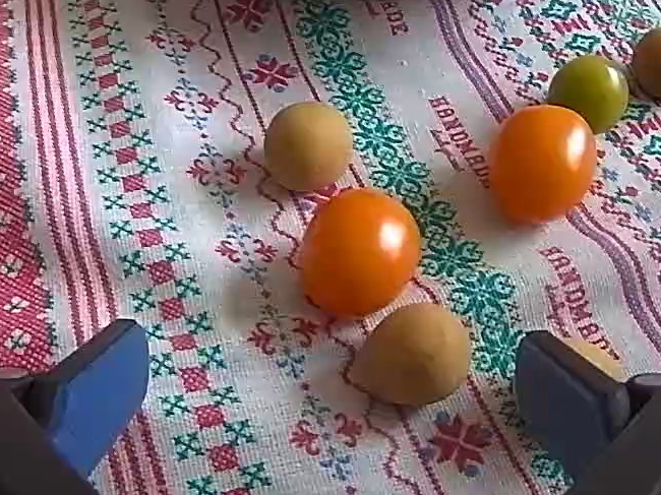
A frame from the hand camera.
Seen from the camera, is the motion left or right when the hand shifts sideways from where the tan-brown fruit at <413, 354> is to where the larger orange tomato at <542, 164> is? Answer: right
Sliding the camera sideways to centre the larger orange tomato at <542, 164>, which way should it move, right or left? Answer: right
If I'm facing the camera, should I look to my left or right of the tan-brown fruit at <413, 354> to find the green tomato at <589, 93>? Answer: left
